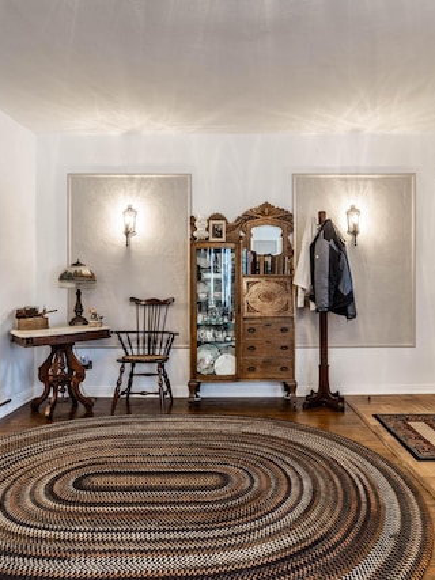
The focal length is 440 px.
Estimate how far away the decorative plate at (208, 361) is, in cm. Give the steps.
Edges: (208, 344), (208, 374)
Real size ≈ 28.3 cm
Size in the image = 374 − 344 = 30 px
Distance from the camera = focal length × real size ÷ size in the image = 440 × 28.3 ÷ 30 = 415.1 cm
